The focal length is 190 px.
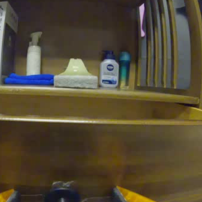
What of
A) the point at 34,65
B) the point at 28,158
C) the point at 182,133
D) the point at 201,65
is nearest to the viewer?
the point at 28,158

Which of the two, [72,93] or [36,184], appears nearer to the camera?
[36,184]

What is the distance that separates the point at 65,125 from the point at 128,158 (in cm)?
5.5

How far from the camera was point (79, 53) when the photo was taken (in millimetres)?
639

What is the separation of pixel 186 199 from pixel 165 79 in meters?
0.377

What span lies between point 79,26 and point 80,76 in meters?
0.411

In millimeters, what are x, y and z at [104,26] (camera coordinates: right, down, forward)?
(24, -308, 646)

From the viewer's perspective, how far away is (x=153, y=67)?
21.37 inches

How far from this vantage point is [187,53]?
950mm

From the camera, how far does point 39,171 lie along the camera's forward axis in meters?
0.125

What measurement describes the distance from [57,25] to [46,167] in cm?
61.1

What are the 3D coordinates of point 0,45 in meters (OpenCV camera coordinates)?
(-0.248, -0.169, 0.428)

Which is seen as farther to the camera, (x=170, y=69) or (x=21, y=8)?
(x=21, y=8)

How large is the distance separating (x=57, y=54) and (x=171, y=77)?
37.5 cm

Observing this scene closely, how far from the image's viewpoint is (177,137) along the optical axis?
14.5cm

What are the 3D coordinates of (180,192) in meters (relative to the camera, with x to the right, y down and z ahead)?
(0.084, 0.098, 0.158)

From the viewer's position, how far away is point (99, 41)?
0.649m

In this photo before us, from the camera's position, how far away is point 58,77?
308mm

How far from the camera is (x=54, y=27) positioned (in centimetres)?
60.9

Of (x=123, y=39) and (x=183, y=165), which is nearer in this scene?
(x=183, y=165)

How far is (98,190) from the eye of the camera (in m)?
0.137

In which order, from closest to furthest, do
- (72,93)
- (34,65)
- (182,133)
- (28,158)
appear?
(28,158) → (182,133) → (72,93) → (34,65)

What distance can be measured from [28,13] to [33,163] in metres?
0.645
